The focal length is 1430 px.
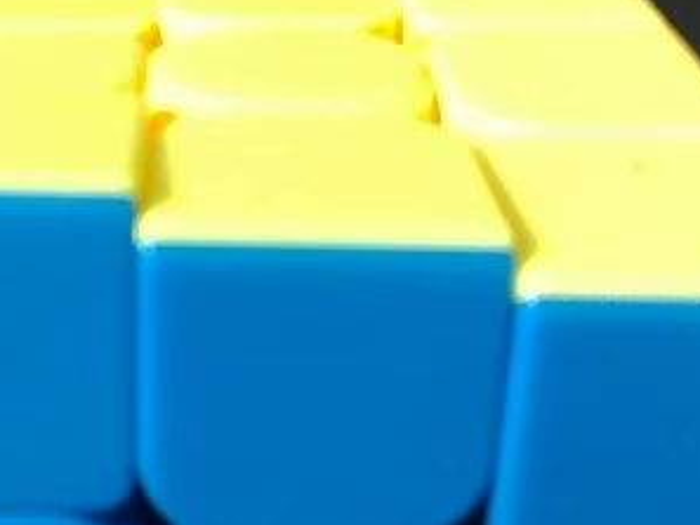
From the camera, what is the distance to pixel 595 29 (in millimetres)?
102

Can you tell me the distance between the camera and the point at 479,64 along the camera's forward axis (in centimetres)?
9.4

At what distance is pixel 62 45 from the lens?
0.092m

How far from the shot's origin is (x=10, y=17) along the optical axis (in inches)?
3.86

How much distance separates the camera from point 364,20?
104 millimetres
